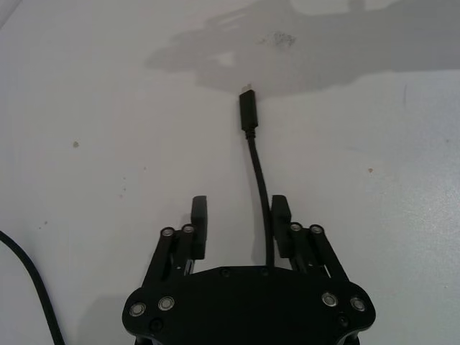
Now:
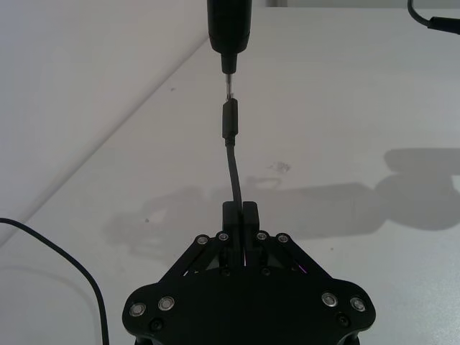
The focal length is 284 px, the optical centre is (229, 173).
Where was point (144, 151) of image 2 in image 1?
[64, 33]
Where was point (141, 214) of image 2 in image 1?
[67, 133]
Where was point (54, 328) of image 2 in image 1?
out of view
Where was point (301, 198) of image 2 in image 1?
[316, 87]
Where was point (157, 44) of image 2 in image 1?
out of view
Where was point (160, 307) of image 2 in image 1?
on the gripper
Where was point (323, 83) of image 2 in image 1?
out of view
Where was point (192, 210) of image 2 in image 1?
[144, 120]
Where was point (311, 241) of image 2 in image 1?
[336, 156]
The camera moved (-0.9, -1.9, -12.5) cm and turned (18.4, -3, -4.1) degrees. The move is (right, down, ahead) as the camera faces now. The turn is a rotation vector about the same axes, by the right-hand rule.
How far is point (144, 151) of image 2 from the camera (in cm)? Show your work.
In image 1: (64, 33)
Lens distortion: small
Corrected for the turn = (64, 33) rotated by (-18.4, 3, 4.1) degrees = (104, 127)
Disparity in x = 104 - 144 = -40 px
Pixels from centre = 104 - 229 = -125 px
Depth = (focal length * move right - pixels from centre * move ahead) / disparity = (284 * (-0.9) - (-125) * (-12.5)) / (-40) = (-255.6 - 1562.5) / (-40) = -1818.1 / (-40) = 45.5 cm
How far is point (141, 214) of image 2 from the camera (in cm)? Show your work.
In image 1: (67, 133)
Lens distortion: small
Corrected for the turn = (67, 133) rotated by (-18.4, 3, 4.1) degrees = (86, 214)
Disparity in x = 86 - 141 = -55 px
Pixels from centre = 86 - 229 = -143 px
Depth = (focal length * move right - pixels from centre * move ahead) / disparity = (284 * (-0.9) - (-143) * (-12.5)) / (-55) = (-255.6 - 1787.5) / (-55) = -2043.1 / (-55) = 37.1 cm
